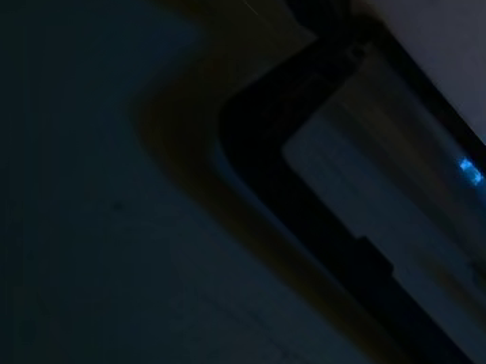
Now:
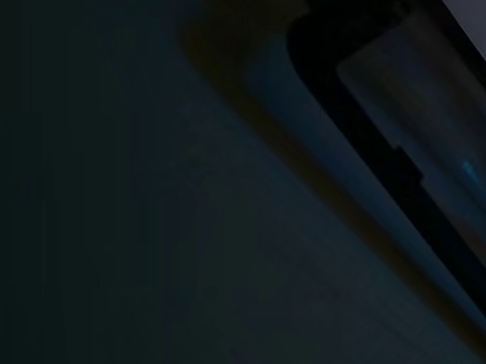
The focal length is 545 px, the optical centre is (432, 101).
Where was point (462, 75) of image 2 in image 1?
[424, 122]
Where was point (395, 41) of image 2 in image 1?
[355, 91]
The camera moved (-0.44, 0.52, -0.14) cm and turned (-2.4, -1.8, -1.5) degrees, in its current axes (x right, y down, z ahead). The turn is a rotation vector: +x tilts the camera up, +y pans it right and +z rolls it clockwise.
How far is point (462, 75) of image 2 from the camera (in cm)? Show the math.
Match in image 1: (424, 122)
Lens distortion: small
With the camera's turn undone = (424, 122) rotated by (2.4, 1.8, 1.5) degrees = (441, 99)
Disparity in y = 99 − 75 = 24 px
Pixels from centre = 99 − 101 = -2 px
Depth = (focal length × move down − pixels from centre × move ahead) ÷ disparity = (545 × 0.52 − (-2) × (-0.14)) ÷ 24 = (283.4 − 0.28) ÷ 24 = 283.12 ÷ 24 = 11.8 cm
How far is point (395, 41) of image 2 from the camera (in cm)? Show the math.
Match in image 1: (355, 91)
Lens distortion: small
With the camera's turn undone = (355, 91) rotated by (2.4, 1.8, 1.5) degrees = (373, 66)
Disparity in y = 66 − 41 = 25 px
Pixels from centre = 66 − 101 = -35 px
Depth = (focal length × move down − pixels from centre × move ahead) ÷ disparity = (545 × 0.52 − (-35) × (-0.14)) ÷ 25 = (283.4 − 4.9) ÷ 25 = 278.5 ÷ 25 = 11.1 cm
